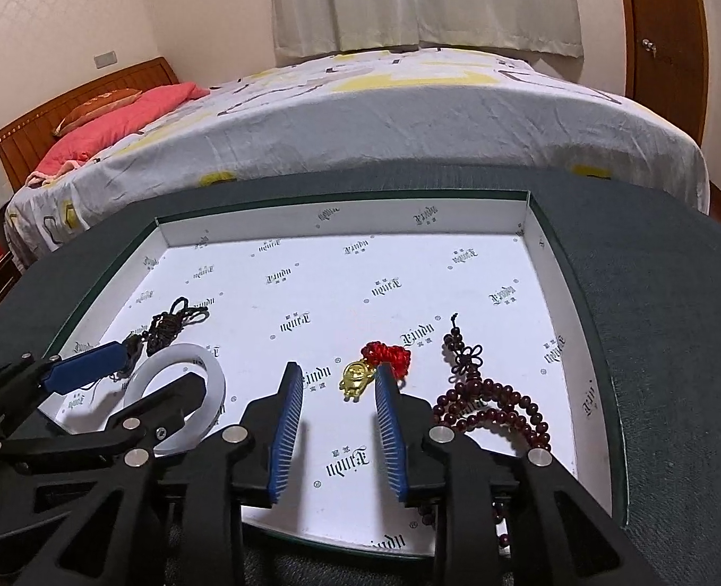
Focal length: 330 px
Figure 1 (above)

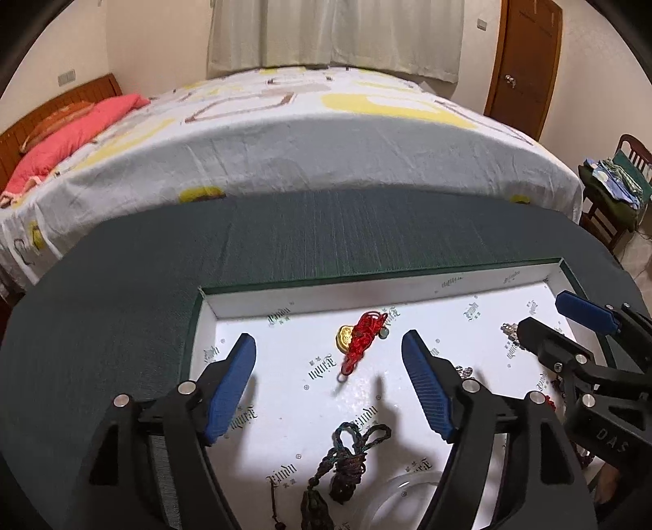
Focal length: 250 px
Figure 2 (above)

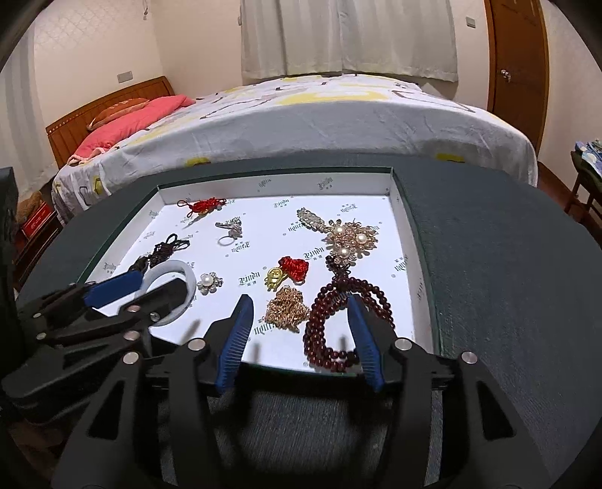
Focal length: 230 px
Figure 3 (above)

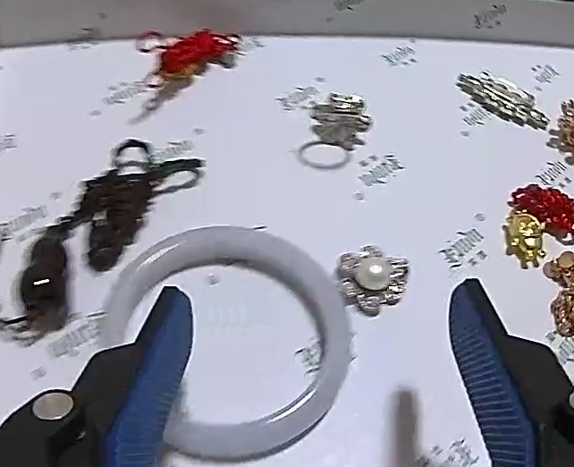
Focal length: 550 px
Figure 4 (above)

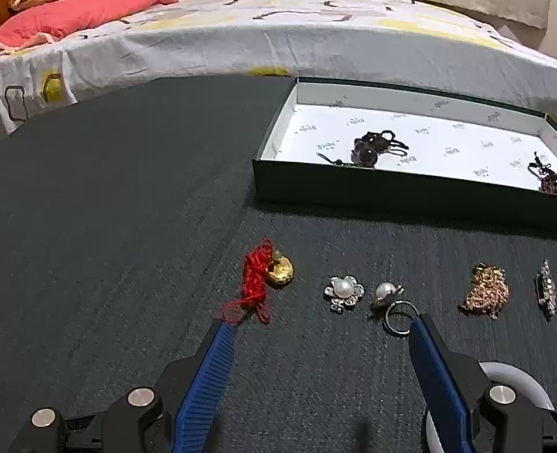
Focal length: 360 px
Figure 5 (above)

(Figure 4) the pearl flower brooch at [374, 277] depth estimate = 172 millimeters.
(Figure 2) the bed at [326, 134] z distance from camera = 305 millimeters.
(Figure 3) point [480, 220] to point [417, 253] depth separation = 60 millimeters.
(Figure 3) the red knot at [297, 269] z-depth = 184 millimeters.
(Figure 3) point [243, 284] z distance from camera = 189 millimeters.
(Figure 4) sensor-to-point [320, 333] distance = 159 millimeters.
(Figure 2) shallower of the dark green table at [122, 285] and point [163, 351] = Point [163, 351].
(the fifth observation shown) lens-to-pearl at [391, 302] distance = 183 millimeters.
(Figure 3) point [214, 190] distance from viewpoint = 291 millimeters.
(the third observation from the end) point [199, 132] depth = 488 millimeters.
